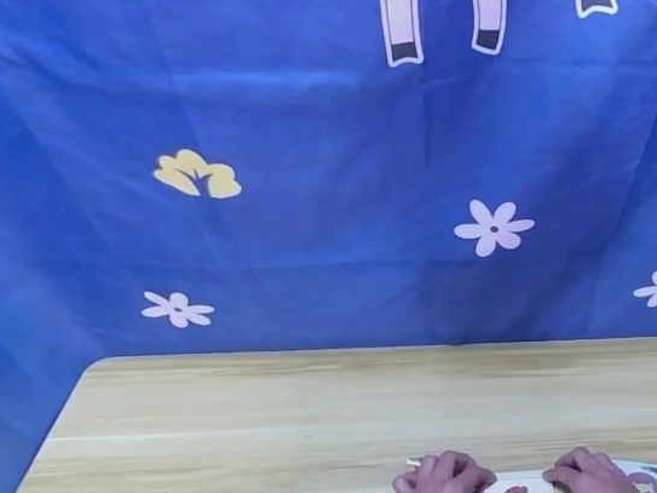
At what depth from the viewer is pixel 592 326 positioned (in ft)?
2.407

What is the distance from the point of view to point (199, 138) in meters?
0.554

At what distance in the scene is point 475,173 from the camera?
575mm

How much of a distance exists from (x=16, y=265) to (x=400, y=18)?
47.1cm

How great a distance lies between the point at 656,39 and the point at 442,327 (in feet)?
1.550

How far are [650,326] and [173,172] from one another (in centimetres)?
61.6

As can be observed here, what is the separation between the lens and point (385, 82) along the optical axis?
1.643 ft

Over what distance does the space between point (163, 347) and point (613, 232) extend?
589mm

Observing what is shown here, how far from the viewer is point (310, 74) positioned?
1.630ft

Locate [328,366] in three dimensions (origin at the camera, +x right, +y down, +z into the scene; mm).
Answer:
(0, 179, 795)

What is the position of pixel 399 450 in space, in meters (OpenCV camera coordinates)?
(0.079, 0.267, 0.667)

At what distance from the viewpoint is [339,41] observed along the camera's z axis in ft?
1.540

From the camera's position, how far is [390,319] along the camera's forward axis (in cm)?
74.4

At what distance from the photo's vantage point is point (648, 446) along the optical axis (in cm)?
61.0

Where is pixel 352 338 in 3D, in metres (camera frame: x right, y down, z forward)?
(0.032, 0.138, 0.786)

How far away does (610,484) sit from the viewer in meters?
0.513
